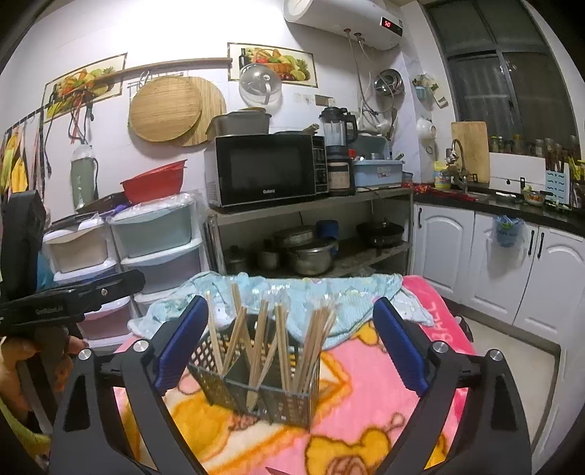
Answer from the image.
(1) farther from camera: the surface at (425, 300) or the surface at (411, 138)?
Solution: My answer is the surface at (411, 138).
(2) From this vantage point, how far off is the surface at (197, 162)? In cm, please.
Solution: Maybe 101.3 cm.
(3) Is the surface at (380, 59) in excess of 92 cm from the lens? Return a boolean.
Solution: true
